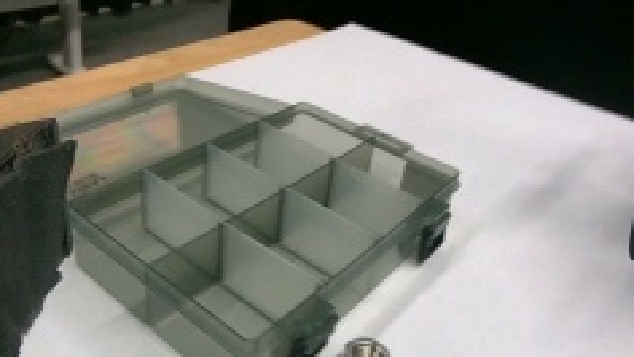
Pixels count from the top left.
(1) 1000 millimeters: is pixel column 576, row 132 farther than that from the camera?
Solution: No.
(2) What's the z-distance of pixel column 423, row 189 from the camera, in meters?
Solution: 0.388 meters.
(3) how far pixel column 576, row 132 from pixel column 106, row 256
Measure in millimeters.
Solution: 437 millimeters.
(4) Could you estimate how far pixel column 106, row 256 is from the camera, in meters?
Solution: 0.281 meters.
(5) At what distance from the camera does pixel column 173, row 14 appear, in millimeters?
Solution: 2570 millimeters.
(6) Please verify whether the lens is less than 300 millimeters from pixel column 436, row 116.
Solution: No.
